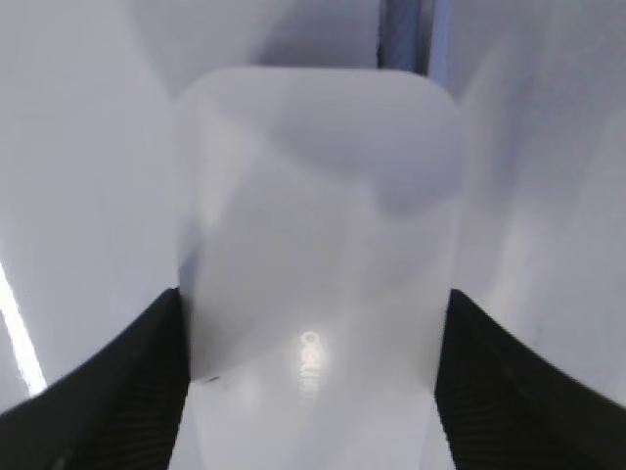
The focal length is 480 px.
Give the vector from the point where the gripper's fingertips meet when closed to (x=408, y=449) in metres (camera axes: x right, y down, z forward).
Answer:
(0.025, 0.035, 0.004)

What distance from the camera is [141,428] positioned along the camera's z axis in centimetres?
8.4

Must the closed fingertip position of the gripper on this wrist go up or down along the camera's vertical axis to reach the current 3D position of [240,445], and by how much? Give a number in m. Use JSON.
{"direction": "down", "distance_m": 0.033}

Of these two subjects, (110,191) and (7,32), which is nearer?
(7,32)

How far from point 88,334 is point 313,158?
0.371 ft

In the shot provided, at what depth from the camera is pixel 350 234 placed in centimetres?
10.3

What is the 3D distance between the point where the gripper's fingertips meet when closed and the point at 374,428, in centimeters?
3.2

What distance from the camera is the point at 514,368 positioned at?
3.24 inches

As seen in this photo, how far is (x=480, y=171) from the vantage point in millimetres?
155

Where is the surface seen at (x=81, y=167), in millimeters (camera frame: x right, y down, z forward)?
(-67, -14, 138)

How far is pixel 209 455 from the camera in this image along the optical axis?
0.126m

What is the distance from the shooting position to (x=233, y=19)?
0.405ft

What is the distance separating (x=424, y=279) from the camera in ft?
0.351

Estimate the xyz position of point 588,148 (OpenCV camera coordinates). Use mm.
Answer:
(87, -22, 154)

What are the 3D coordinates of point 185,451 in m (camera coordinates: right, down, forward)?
(-0.051, 0.093, 0.192)

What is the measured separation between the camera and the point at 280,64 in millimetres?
130

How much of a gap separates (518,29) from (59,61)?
0.125 metres

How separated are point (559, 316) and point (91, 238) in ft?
0.557

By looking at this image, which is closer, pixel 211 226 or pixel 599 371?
pixel 211 226

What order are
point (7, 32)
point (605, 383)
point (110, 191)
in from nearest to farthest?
point (7, 32) < point (110, 191) < point (605, 383)

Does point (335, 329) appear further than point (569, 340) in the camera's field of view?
No

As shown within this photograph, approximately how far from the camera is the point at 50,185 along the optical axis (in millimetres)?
140

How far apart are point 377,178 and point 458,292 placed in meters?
0.035

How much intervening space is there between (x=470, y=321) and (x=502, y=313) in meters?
0.096

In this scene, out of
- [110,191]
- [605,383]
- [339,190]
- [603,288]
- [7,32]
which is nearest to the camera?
[339,190]

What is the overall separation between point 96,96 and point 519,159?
0.127m

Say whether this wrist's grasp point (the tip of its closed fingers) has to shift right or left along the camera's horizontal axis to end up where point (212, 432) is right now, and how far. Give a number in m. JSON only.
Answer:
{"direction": "left", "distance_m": 0.025}
